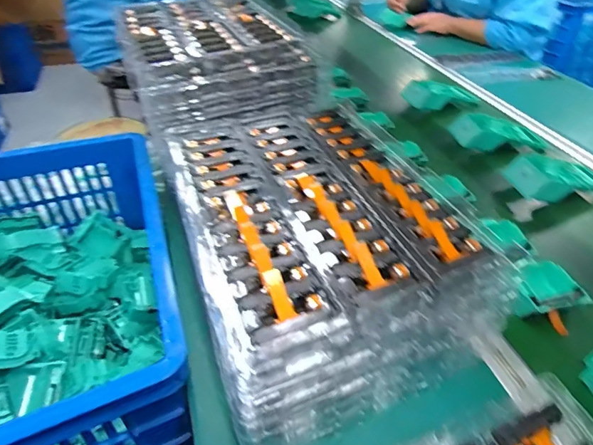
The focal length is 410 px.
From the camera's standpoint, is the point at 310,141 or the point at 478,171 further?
the point at 478,171

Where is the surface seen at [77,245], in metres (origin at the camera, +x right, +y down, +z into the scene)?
(-0.370, 0.036, 0.757)

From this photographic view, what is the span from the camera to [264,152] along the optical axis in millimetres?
523

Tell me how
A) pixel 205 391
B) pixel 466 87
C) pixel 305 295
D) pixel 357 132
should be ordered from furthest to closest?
pixel 466 87 → pixel 357 132 → pixel 205 391 → pixel 305 295

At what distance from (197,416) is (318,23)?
1507mm

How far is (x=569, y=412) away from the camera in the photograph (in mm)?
349

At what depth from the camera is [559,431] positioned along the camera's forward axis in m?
0.34

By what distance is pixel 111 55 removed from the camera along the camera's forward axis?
153.6 centimetres

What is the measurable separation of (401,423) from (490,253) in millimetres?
196

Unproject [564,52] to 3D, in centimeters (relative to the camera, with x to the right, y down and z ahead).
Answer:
(125.9, -79.6, 175.5)

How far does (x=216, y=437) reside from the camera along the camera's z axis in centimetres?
44.3

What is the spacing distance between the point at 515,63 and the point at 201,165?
1076mm

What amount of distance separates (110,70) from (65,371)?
1.35 metres

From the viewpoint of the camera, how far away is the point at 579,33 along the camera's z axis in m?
1.72

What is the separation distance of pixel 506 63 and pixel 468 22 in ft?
0.96

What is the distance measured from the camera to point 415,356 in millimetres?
383

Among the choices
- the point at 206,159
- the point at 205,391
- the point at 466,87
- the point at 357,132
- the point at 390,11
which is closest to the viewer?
the point at 205,391

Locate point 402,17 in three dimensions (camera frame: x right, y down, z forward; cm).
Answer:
(37.7, -72.8, 137.4)

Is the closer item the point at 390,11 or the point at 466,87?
the point at 466,87

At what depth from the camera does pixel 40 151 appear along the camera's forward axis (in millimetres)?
698

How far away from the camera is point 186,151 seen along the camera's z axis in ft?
1.75

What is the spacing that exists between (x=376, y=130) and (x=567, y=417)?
56.1 cm
